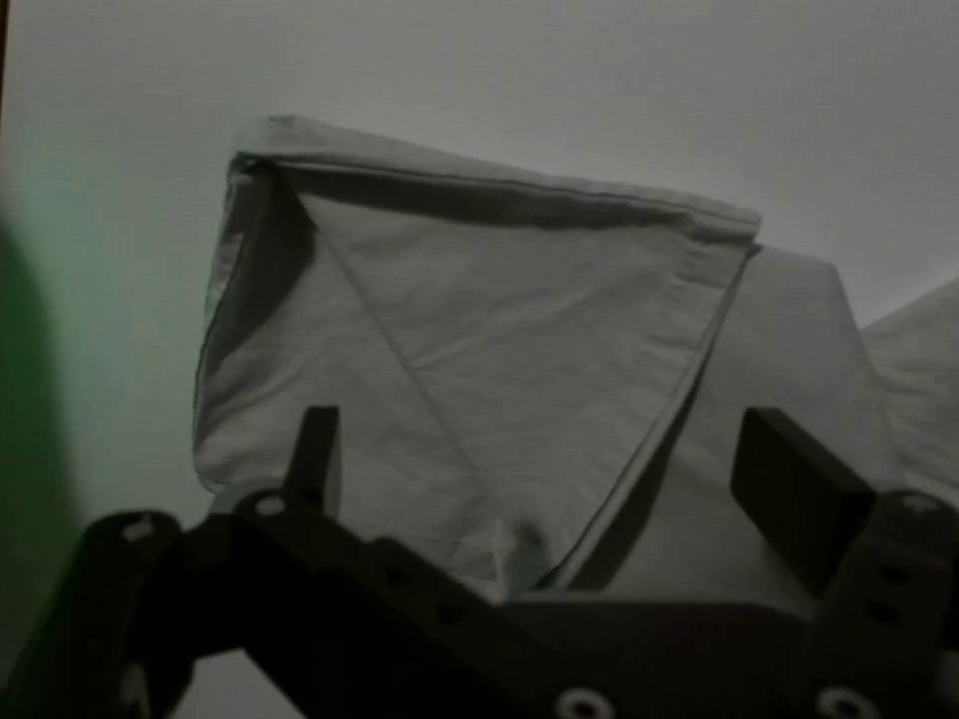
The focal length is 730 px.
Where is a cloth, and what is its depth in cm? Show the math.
Pixel: (481, 301)
Edges: (206, 314), (681, 407)
Size in pixels = √((681 − 206)² + (407 − 314)²) = 484 px
Physical size ≈ 18.3 cm
Distance from the camera = focal length × physical size ÷ size in pixels = 730 × 18.3 ÷ 484 = 27.6 cm
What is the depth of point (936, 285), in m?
0.22
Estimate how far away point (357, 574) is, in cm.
9.1
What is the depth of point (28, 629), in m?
0.51
